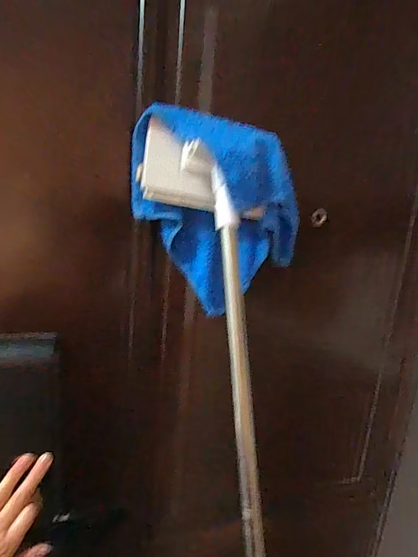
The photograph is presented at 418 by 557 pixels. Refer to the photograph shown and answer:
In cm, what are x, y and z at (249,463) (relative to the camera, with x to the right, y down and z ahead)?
(4.1, 18.6, 32.3)

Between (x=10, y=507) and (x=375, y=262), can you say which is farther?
(x=375, y=262)

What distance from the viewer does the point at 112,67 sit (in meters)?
0.480

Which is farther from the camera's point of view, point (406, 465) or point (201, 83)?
point (406, 465)

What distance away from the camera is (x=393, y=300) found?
652mm

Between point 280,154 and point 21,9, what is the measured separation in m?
0.329

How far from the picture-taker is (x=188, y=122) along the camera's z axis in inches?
14.83

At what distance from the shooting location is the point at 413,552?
2.958 feet

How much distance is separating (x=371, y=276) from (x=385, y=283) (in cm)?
3.0

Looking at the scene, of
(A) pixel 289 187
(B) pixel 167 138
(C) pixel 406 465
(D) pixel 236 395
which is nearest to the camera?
(D) pixel 236 395

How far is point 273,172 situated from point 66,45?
0.997 feet

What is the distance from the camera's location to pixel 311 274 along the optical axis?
799mm

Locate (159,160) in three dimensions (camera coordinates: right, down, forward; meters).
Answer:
(-0.056, -0.133, 0.375)

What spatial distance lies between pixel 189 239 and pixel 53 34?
29.1 centimetres

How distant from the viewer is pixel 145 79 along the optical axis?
37.9cm

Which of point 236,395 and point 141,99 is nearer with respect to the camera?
point 236,395

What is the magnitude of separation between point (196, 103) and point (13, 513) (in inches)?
20.17

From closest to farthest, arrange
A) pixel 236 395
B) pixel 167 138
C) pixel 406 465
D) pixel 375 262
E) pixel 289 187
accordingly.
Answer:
pixel 236 395
pixel 167 138
pixel 289 187
pixel 375 262
pixel 406 465

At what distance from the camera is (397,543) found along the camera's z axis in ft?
3.125

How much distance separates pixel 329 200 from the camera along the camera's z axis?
70.1 cm

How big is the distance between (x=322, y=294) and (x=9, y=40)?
713mm

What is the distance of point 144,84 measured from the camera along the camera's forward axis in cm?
37.8

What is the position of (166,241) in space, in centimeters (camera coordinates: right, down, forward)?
(-5.2, -4.5, 40.5)
